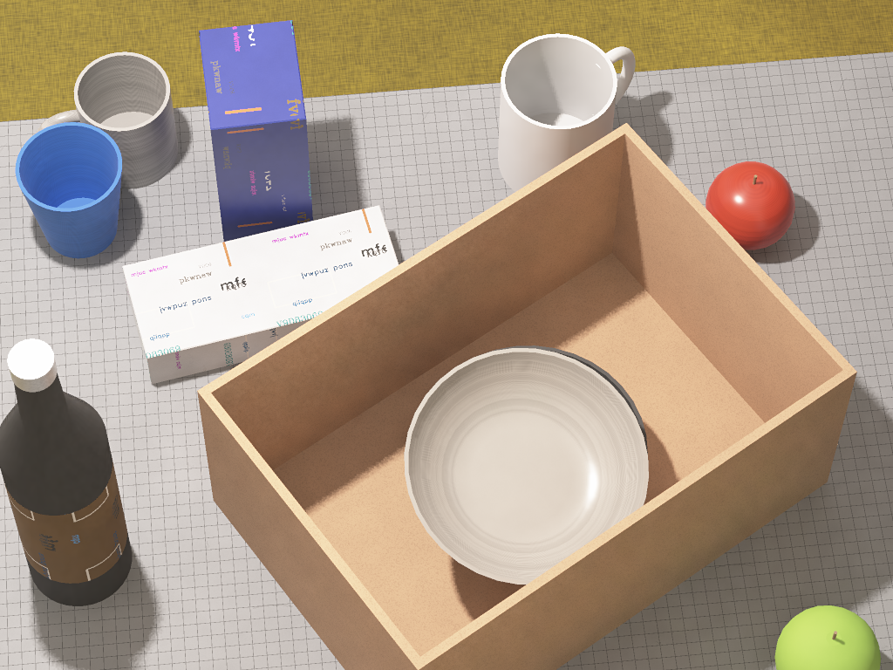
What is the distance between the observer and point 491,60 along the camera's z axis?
120.75 inches

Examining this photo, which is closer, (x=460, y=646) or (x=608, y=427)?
(x=460, y=646)

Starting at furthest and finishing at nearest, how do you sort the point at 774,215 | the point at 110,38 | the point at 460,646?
the point at 110,38
the point at 774,215
the point at 460,646

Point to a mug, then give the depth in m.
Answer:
(128, 113), 2.272 m

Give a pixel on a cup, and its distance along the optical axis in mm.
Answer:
(72, 187), 2221 mm

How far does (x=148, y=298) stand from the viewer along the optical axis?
2.143 m

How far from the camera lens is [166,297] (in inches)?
84.38

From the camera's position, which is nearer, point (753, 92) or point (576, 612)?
point (576, 612)

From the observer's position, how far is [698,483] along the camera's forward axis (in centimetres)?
193.1

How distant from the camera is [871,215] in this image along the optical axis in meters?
2.233

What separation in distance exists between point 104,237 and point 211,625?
33.4 cm

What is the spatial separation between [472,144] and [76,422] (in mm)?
512

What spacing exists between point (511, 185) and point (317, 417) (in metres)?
0.274

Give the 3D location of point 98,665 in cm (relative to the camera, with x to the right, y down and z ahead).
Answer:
(-25.1, 23.9, 203.7)

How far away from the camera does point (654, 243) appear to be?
2130mm

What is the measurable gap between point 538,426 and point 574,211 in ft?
0.563

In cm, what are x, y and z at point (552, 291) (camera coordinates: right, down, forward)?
(8.3, -3.4, 219.3)

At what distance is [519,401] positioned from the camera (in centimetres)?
205.2

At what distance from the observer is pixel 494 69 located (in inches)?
120.52
